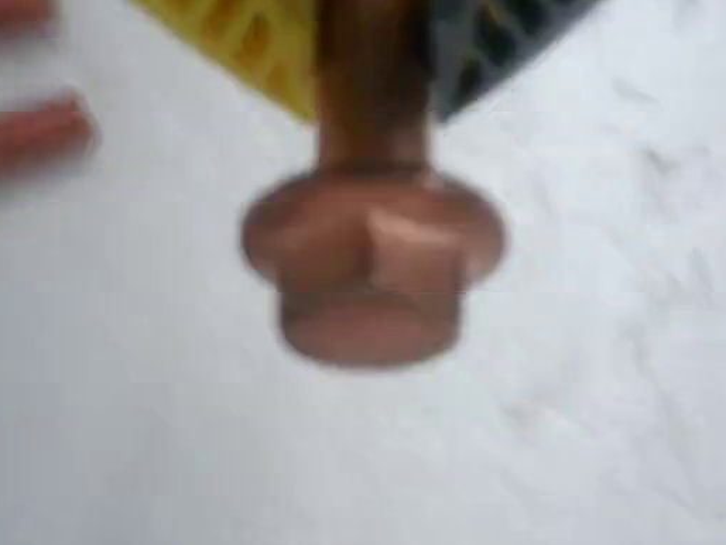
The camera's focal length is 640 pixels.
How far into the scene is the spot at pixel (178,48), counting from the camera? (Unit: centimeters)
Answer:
21.1 cm
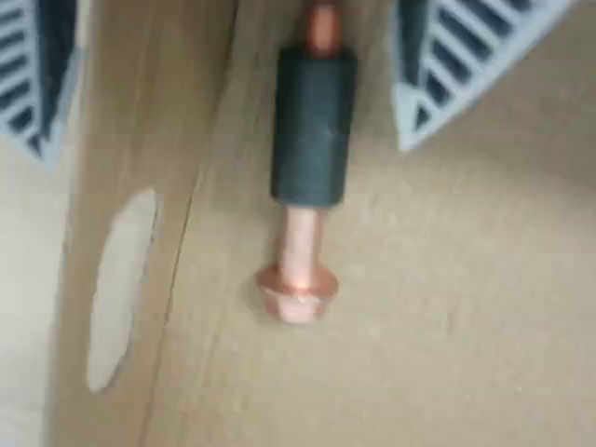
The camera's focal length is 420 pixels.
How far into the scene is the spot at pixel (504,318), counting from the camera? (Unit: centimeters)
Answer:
14.2 cm
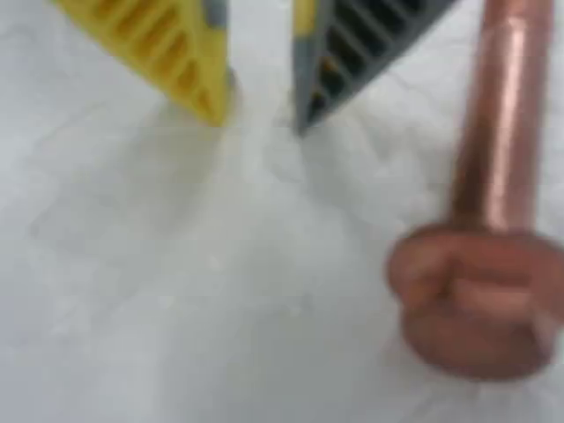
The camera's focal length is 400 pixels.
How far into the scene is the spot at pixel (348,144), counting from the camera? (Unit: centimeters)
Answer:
11.1 cm
